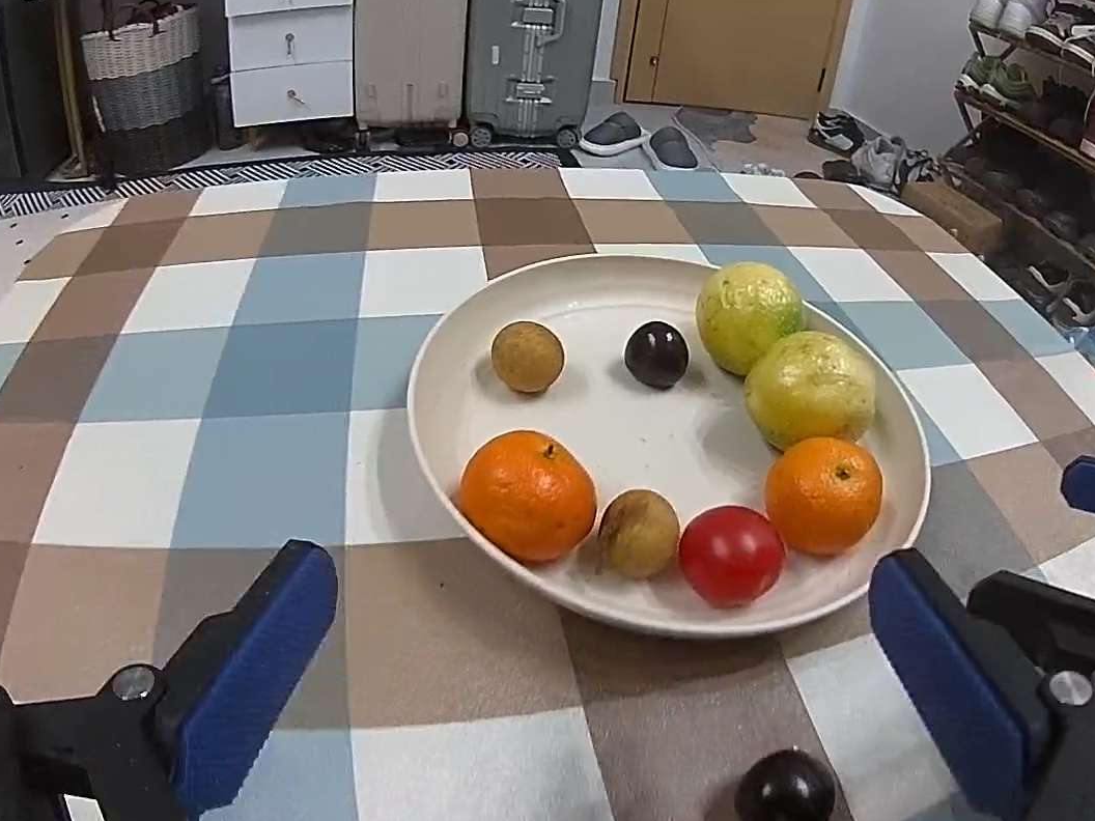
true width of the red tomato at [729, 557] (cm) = 3
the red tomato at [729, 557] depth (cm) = 19
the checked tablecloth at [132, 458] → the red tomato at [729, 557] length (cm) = 24
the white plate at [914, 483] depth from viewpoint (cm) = 23
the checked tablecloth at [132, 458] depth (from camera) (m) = 0.21
